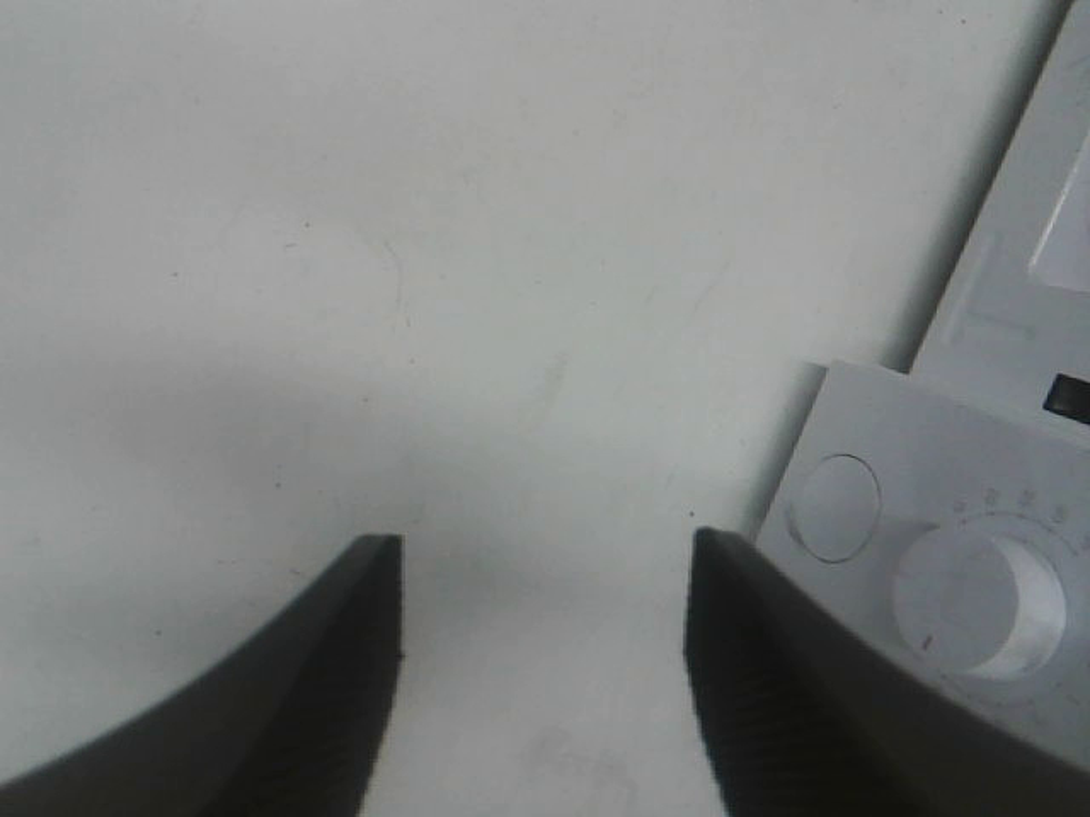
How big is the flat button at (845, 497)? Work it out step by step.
Physical size: about 3.6 cm
Edges: (808, 550), (869, 466)
Size in the image = sqrt((869 - 808)^2 + (550 - 466)^2) = 104 px
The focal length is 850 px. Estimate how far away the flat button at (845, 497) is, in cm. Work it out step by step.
Depth = focal length * physical size / size in the image = 850 * 3.6 / 104 = 29.4 cm
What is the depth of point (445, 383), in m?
0.27
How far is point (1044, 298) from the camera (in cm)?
24.1
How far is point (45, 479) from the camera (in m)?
0.24
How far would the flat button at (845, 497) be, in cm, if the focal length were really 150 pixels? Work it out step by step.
Depth = focal length * physical size / size in the image = 150 * 3.6 / 104 = 5.2 cm
